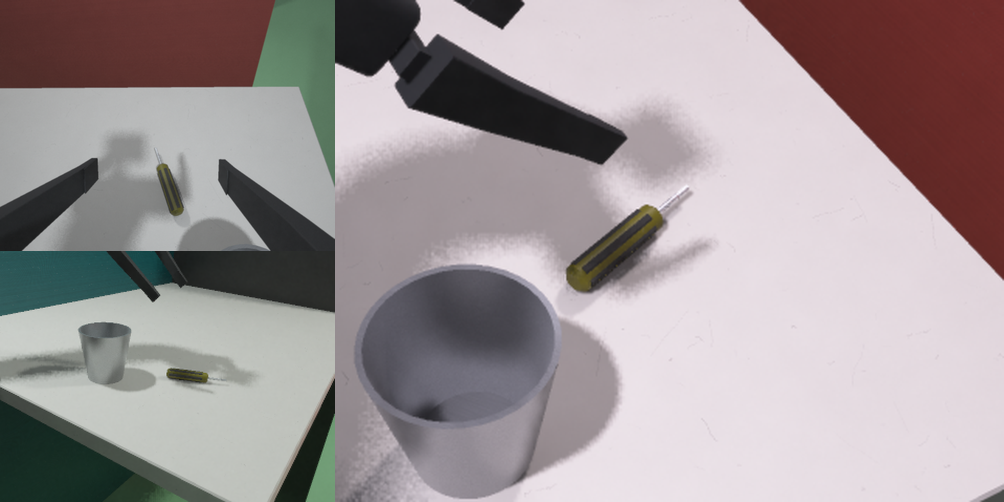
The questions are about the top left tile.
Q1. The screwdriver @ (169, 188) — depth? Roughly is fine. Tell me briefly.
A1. The camera sees the screwdriver @ (169, 188) at a depth of 12 inches.

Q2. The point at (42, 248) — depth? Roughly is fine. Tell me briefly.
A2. The camera sees the point at (42, 248) at a depth of 11 inches.

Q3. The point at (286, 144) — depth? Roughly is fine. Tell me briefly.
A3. The camera sees the point at (286, 144) at a depth of 13 inches.

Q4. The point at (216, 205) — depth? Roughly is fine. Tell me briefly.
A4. The camera sees the point at (216, 205) at a depth of 11 inches.

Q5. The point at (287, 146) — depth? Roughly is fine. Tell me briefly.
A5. The camera sees the point at (287, 146) at a depth of 13 inches.

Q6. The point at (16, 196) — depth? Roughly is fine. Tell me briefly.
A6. The camera sees the point at (16, 196) at a depth of 13 inches.

